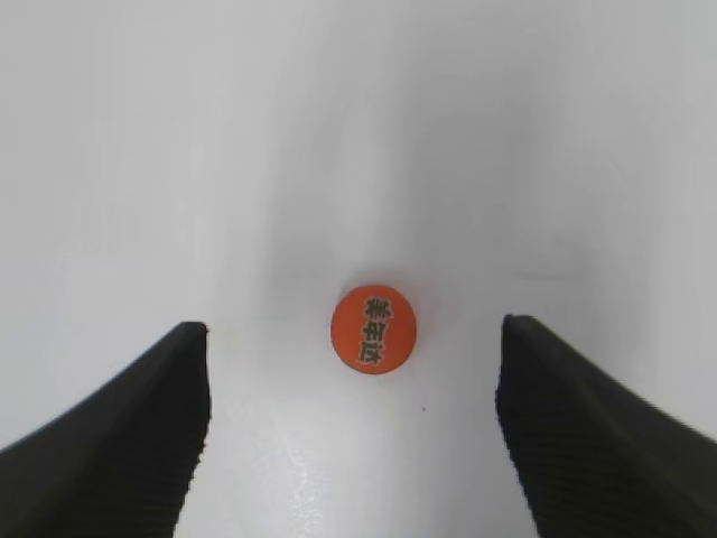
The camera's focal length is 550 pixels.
What about the cap at (375, 327), within 0.024 m of the jaw tips?
Answer:
no
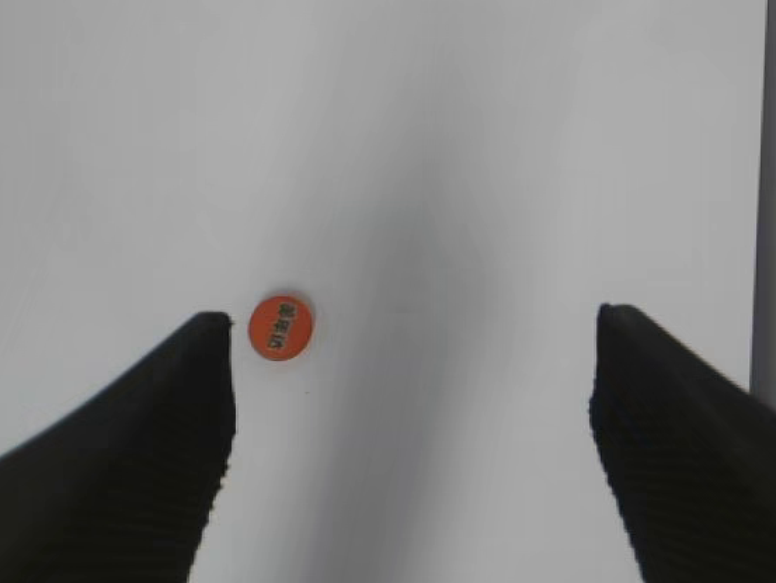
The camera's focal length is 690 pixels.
What about the cap, within 0.5 m of the jaw tips?
Answer:
yes
